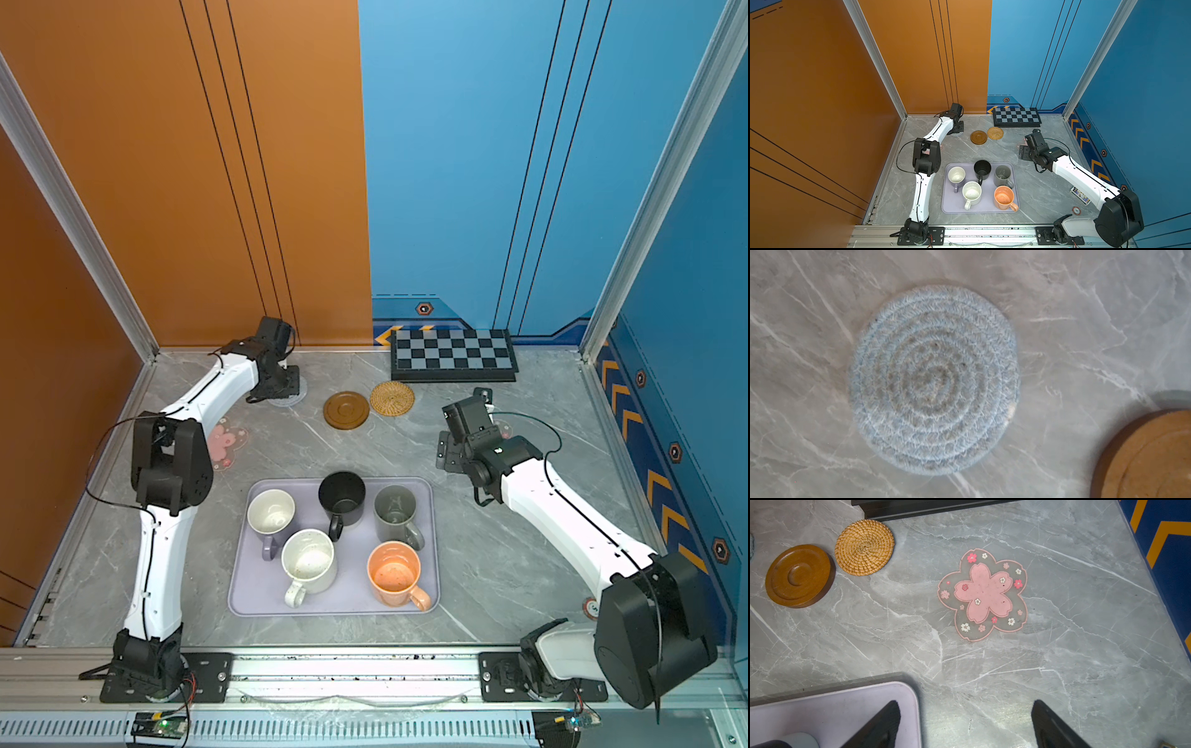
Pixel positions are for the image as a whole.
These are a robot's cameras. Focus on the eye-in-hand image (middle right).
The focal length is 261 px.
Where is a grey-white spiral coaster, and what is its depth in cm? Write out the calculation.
Pixel: (934, 380)
Edge pixels: (924, 286), (944, 474)
Span in pixels = √((944 - 924)² + (474 - 286)²) = 189 px
Real span ≈ 11.0 cm
Depth = focal length × real span / span in pixels = 261 × 11.0 / 189 = 15.2 cm
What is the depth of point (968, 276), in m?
0.164
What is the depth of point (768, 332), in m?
0.163
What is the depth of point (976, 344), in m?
0.162
